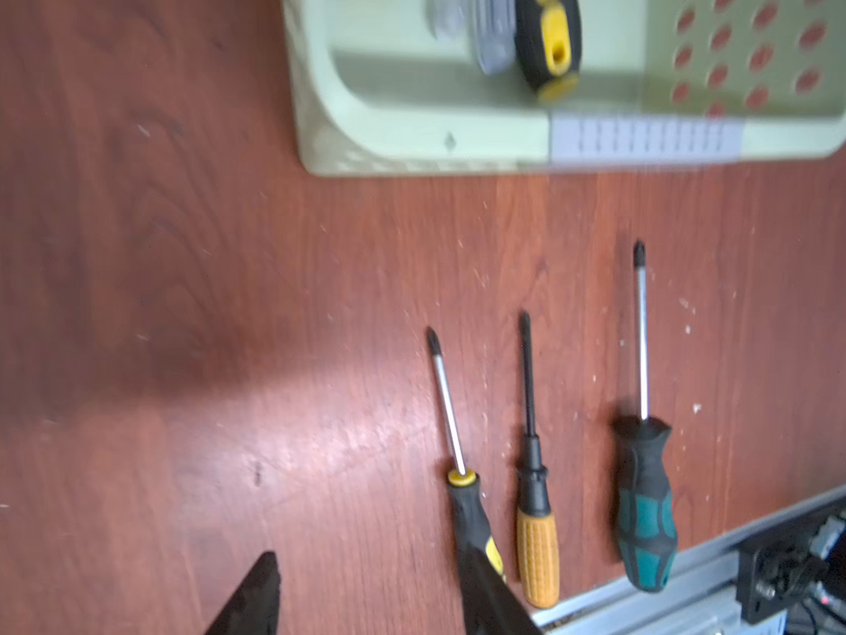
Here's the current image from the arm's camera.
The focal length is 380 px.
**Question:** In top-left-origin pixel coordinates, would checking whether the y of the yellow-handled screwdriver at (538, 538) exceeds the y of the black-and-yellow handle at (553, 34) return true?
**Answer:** Yes.

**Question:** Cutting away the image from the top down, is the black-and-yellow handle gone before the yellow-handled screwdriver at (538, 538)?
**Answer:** Yes.

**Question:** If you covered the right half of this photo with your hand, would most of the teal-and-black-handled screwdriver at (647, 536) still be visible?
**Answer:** No.

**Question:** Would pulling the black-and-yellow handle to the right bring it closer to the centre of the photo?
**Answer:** No.

